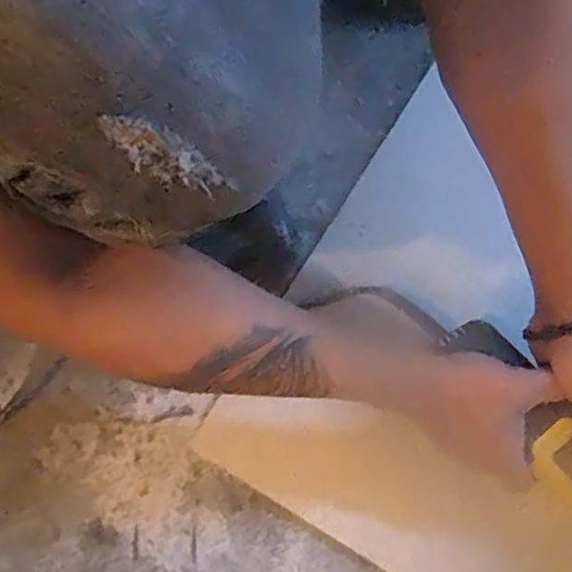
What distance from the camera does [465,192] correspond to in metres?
0.553

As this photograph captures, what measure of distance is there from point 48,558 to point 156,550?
0.089 m

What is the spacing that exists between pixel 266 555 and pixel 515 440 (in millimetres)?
239

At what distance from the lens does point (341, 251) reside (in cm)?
57.8

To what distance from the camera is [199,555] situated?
533mm

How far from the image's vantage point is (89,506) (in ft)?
1.848

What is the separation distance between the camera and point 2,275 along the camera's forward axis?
31.5 centimetres

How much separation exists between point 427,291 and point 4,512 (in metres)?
0.416

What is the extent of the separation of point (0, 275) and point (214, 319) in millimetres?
113

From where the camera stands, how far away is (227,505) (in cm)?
54.1

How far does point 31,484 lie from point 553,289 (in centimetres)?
47.3

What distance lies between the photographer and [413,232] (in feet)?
1.859

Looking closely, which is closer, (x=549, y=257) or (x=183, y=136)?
(x=183, y=136)

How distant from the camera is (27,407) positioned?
0.605m

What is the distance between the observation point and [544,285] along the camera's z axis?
0.402 m

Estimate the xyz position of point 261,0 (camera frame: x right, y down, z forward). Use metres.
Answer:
(-0.005, -0.086, 0.192)

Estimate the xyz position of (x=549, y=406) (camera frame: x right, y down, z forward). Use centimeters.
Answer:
(19.2, 8.7, 40.6)

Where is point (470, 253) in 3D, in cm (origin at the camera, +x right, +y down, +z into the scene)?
(17.5, -3.1, 54.1)

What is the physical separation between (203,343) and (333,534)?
234 millimetres
